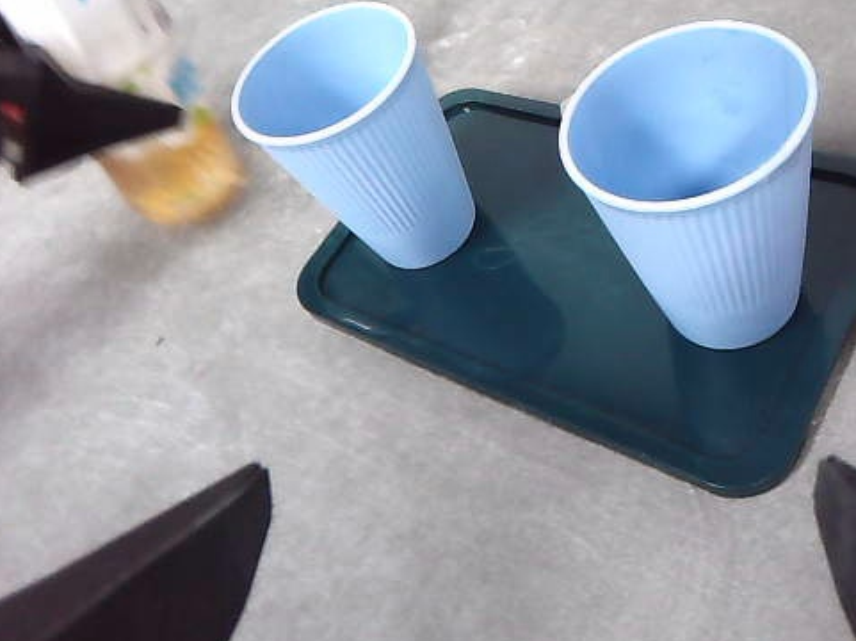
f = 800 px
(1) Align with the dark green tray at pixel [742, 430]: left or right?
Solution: Right.
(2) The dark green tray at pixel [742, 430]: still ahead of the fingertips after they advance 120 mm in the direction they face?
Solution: Yes.
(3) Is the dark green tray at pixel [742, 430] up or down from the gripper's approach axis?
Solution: Down.
